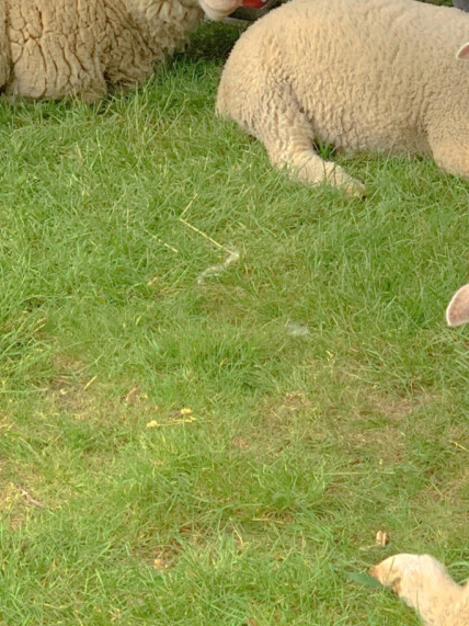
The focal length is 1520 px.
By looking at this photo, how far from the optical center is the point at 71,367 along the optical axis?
3622 millimetres

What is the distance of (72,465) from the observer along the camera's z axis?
3223mm

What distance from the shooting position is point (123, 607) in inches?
109

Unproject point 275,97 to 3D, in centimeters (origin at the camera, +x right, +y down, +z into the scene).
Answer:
(12, -64, 461)

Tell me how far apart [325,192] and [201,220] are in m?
0.37

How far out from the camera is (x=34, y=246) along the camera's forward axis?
163 inches

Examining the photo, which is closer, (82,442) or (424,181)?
(82,442)

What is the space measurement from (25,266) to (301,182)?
2.96ft

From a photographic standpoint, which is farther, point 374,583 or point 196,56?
point 196,56

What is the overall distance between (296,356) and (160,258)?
611mm

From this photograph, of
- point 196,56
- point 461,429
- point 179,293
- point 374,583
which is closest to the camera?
point 374,583

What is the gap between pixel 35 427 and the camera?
3.38m

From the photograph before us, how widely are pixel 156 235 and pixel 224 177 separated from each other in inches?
17.7

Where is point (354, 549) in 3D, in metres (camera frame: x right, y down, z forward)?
(0.23, 0.45, 2.89)

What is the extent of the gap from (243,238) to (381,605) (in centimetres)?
164

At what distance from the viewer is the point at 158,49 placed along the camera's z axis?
512 cm

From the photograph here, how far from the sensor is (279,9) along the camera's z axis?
15.8 feet

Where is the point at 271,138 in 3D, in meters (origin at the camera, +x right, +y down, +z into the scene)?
(0.11, -0.52, 4.62)

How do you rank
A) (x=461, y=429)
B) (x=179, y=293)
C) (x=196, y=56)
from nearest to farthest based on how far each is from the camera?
(x=461, y=429) < (x=179, y=293) < (x=196, y=56)

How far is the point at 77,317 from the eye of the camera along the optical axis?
12.4 ft

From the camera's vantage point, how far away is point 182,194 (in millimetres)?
4397

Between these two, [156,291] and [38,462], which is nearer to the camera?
[38,462]

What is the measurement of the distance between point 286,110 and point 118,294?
1.00 m
